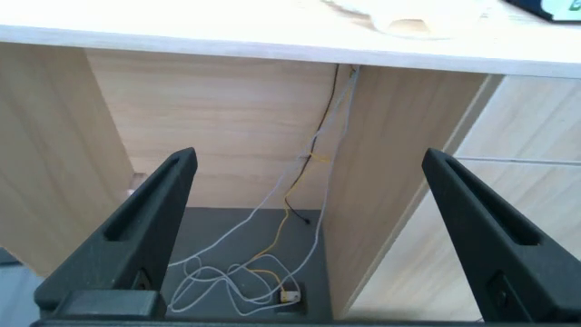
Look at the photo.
Checking: how far is the spot at (x=311, y=252) from my camera right now (cm)?

That's 119.8 centimetres.

Which of the two, the spot at (x=272, y=169) or the spot at (x=55, y=245), is further from the camera?

The spot at (x=272, y=169) is farther.

How far is it from the spot at (x=55, y=245) over to the spot at (x=343, y=65) (cm)?

Straight line: 85.4 centimetres.

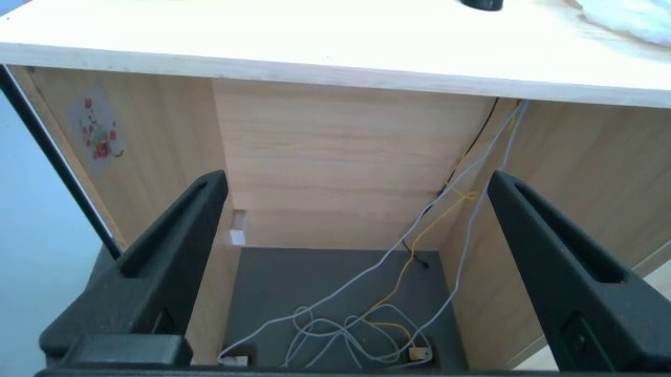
Checking: how far is the spot at (x=539, y=90) from my camera right now (cm)?

That's 28.5 centimetres.

Which of the two, the spot at (x=300, y=34) or the spot at (x=318, y=282), is further from the camera?

The spot at (x=318, y=282) is farther.

How far is it from the spot at (x=553, y=278) over to the spot at (x=318, y=282) (cm)?

Straight line: 115.3 centimetres.

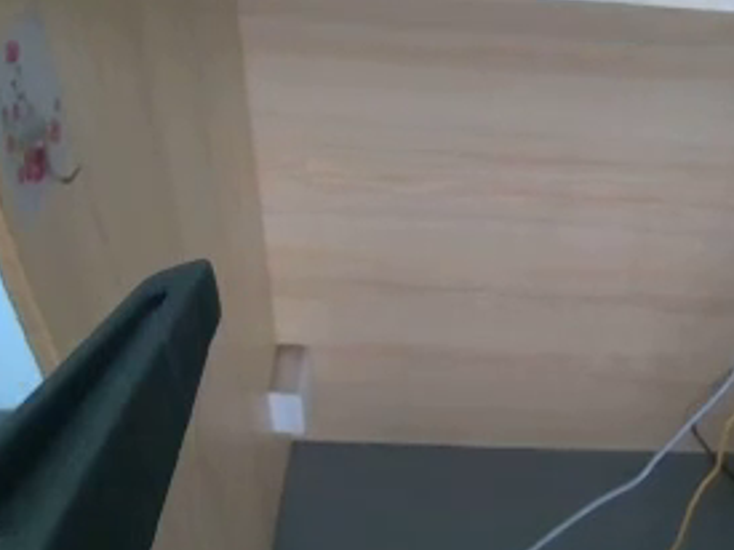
Checking: how far is the spot at (x=647, y=46) from my camera right now (cm)?

That's 85.4 centimetres.

Which of the two, the spot at (x=383, y=273) or the spot at (x=65, y=241), is further from the camera?

The spot at (x=383, y=273) is farther.

How far is it from the spot at (x=708, y=447) over to the spot at (x=553, y=142) (cm)?

Straight line: 58.8 centimetres.

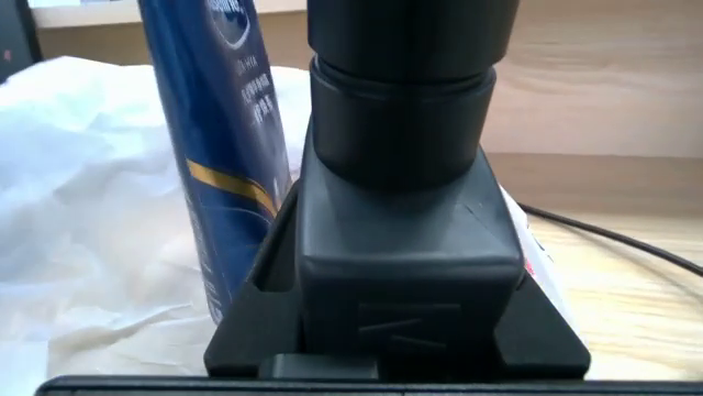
Checking: how far is the spot at (x=594, y=274) from my camera right now (cm)?

That's 23.0 centimetres.

Which of the two, the spot at (x=655, y=58) or the spot at (x=110, y=250), is further from the camera?

The spot at (x=655, y=58) is farther.

How far is it from the spot at (x=594, y=274) over to the spot at (x=560, y=139) (cm)?

Straight line: 22.2 centimetres.

